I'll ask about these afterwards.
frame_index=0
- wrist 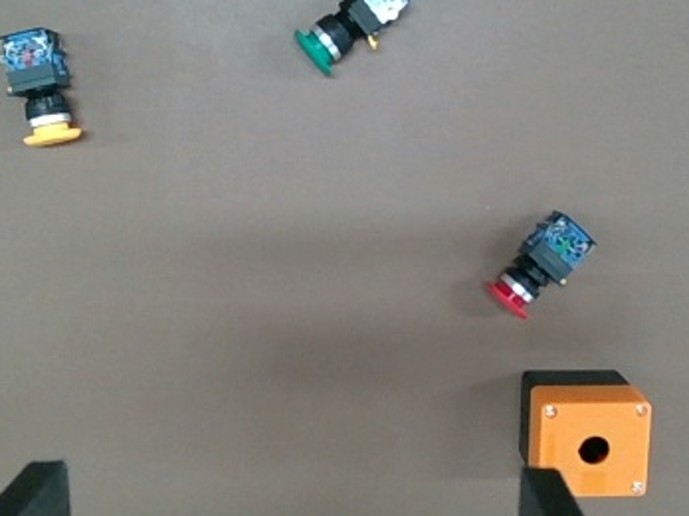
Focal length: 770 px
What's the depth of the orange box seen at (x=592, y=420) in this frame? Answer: The orange box seen at (x=592, y=420) sits about 53.9 cm away.
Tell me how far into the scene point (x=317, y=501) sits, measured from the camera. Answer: Looks like 62.4 cm.
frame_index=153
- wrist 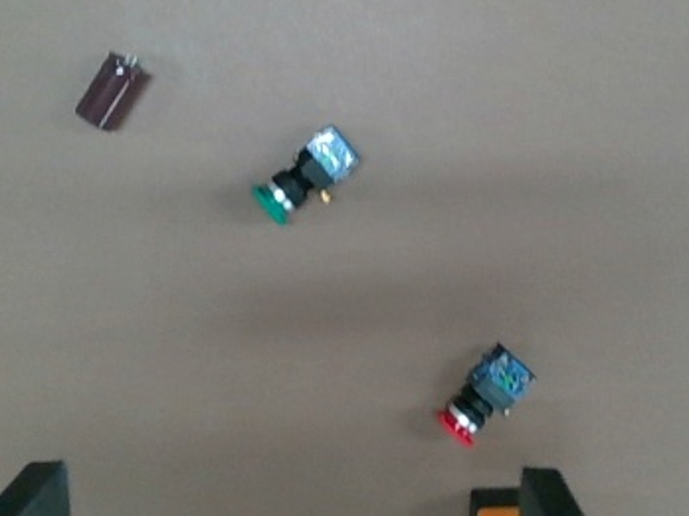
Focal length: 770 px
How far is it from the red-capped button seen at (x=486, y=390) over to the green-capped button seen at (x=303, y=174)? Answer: Straight line: 21.6 cm.
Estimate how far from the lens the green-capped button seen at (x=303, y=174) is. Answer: The green-capped button seen at (x=303, y=174) sits about 55.5 cm away.
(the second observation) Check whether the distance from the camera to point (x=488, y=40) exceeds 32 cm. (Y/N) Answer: Y
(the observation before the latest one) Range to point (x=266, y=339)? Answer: Around 59.3 cm.
